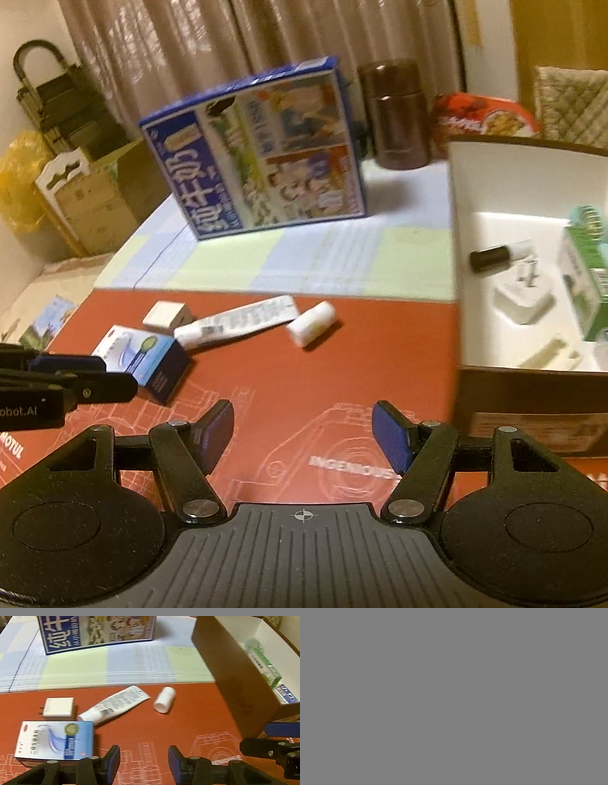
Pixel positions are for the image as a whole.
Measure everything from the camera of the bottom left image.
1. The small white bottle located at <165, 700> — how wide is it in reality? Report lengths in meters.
0.031 m
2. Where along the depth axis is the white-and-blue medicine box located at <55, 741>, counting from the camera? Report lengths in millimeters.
243 mm
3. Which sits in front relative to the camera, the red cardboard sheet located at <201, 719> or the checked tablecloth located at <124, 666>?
the red cardboard sheet
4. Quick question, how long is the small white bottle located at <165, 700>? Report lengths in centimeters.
5.4 cm
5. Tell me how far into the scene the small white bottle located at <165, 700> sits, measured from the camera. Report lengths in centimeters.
33.6 cm
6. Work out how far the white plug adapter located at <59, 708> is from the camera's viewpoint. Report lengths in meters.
0.298 m
